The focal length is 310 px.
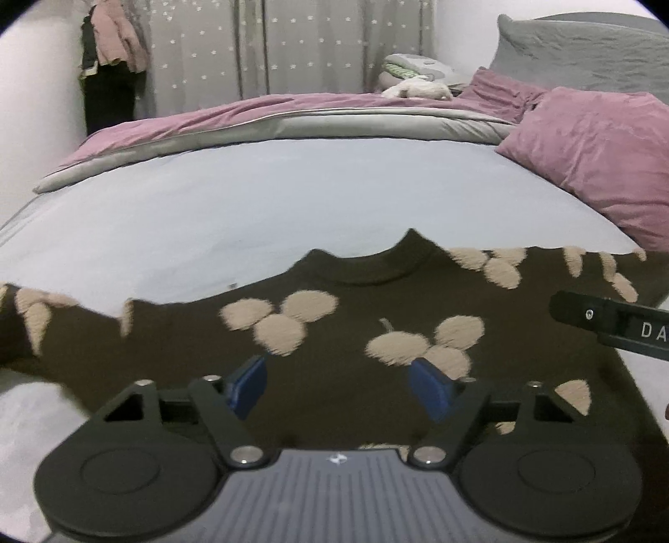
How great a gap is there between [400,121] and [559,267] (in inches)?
27.01

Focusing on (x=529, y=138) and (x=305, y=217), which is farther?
(x=529, y=138)

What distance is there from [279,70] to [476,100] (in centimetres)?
139.4

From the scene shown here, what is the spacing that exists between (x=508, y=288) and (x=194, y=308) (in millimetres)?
313

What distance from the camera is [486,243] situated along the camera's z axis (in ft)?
1.257

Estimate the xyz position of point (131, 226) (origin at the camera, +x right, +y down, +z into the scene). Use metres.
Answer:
(-0.362, -0.108, 0.450)

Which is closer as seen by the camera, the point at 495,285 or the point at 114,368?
the point at 114,368

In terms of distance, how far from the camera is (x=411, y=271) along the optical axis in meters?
0.313

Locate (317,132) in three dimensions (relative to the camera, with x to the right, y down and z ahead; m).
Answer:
(-0.060, -0.449, 0.814)

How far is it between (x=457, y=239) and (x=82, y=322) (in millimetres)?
447

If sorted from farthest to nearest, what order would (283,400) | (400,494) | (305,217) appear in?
(305,217)
(283,400)
(400,494)

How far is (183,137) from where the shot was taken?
31.04 inches

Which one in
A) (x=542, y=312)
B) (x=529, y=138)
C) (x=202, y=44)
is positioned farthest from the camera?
(x=202, y=44)

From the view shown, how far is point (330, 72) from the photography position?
1816 mm

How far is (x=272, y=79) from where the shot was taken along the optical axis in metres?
1.783

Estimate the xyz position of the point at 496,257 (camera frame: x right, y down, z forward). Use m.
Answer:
(0.183, -0.036, 0.325)

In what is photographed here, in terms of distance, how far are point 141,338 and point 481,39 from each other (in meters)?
2.182

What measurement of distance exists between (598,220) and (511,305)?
438 millimetres

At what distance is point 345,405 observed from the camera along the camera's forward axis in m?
0.206

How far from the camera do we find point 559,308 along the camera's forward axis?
15.0 centimetres

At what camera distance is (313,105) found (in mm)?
831

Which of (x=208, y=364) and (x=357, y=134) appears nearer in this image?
(x=208, y=364)

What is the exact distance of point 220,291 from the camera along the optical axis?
1.028 feet
